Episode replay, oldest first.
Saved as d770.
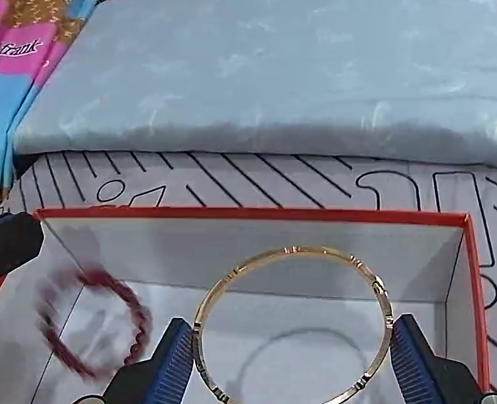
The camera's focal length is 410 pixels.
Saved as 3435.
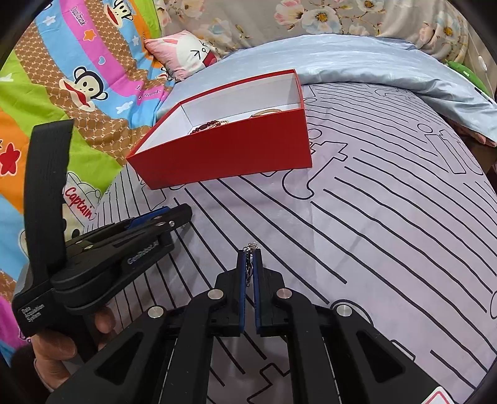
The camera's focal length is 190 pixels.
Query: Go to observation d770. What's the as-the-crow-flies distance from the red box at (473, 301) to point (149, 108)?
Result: They're about 0.285 meters apart.
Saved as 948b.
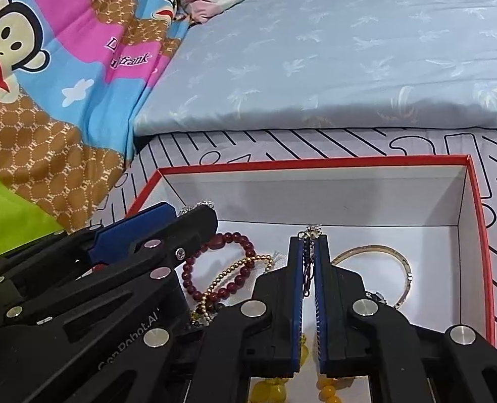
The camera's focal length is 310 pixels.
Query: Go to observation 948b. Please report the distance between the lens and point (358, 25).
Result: Close to 0.381 meters.
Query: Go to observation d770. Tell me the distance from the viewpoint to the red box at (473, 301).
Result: The depth is 0.121 meters.
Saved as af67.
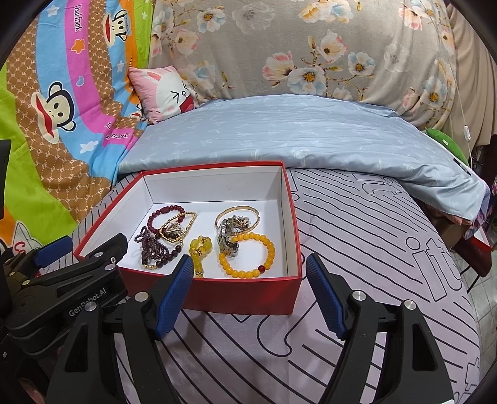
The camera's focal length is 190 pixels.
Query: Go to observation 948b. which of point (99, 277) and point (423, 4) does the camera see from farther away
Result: The more distant is point (423, 4).
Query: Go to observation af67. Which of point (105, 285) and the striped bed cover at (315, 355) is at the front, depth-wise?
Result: Looks like point (105, 285).
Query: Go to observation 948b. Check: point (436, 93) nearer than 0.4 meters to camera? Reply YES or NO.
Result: YES.
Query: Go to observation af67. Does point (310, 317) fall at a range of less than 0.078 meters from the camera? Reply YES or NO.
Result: NO.
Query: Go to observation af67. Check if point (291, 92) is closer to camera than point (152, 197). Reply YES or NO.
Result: NO.
